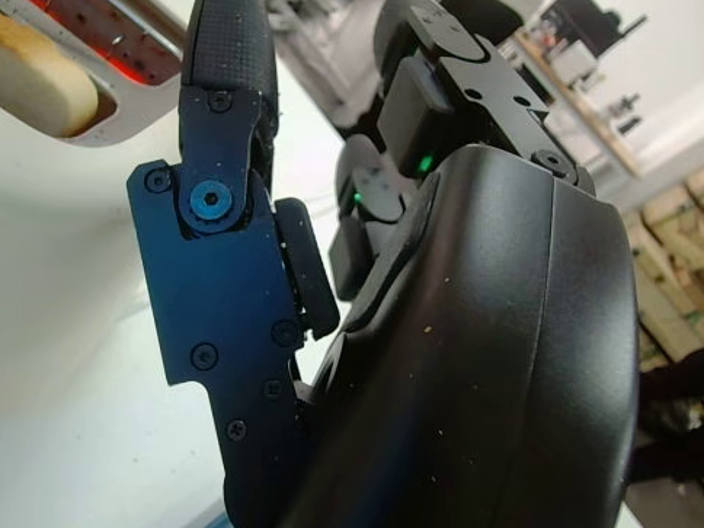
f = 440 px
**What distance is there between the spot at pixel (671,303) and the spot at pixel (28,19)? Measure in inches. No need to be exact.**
Roughly 121 in in a straight line.

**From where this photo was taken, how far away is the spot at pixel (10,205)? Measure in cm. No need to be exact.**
About 9 cm.

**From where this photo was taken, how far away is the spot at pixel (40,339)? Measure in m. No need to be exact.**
I'd estimate 0.14 m.

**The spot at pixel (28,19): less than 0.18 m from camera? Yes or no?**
Yes

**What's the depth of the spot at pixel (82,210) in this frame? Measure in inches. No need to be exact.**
The camera is 4 in from the spot at pixel (82,210).

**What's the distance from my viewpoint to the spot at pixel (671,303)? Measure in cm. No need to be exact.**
Close to 253 cm.

